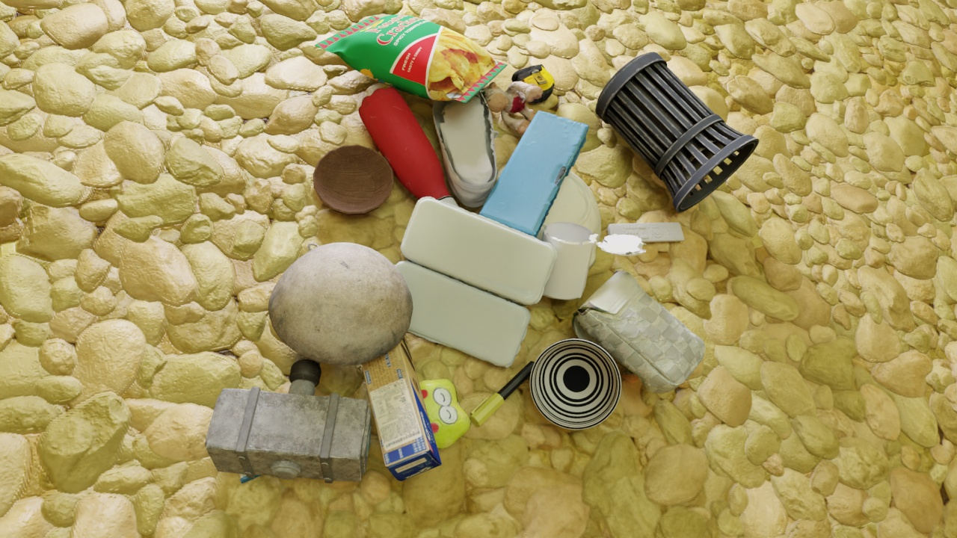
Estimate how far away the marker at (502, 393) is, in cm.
93.7
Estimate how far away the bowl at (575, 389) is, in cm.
93.5
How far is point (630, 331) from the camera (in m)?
0.91
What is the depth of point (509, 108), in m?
1.10
